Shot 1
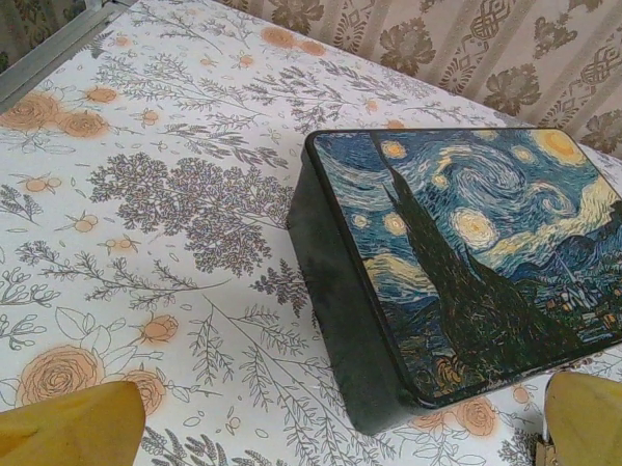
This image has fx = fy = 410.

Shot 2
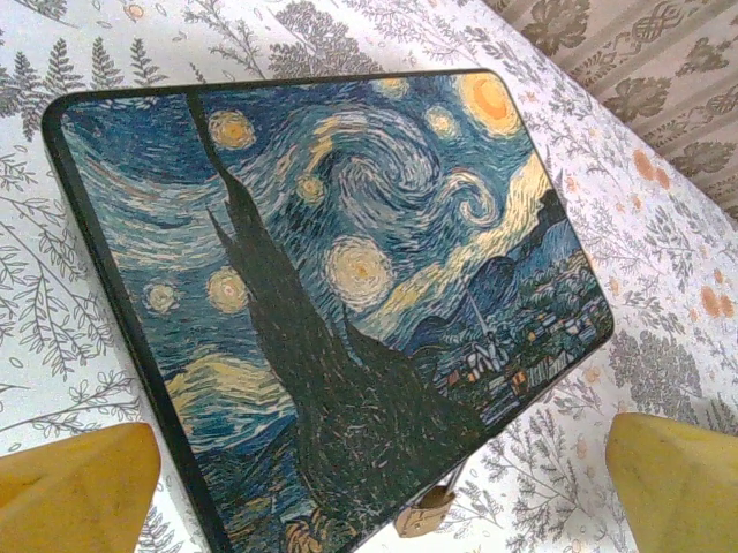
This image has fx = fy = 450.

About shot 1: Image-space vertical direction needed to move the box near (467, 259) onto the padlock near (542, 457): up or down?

Down

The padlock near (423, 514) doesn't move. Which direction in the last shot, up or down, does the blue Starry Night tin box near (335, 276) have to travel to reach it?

Down

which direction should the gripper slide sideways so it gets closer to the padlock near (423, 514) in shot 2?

Right

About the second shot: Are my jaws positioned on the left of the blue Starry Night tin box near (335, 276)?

No

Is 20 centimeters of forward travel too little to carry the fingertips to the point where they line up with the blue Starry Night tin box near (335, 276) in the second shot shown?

No

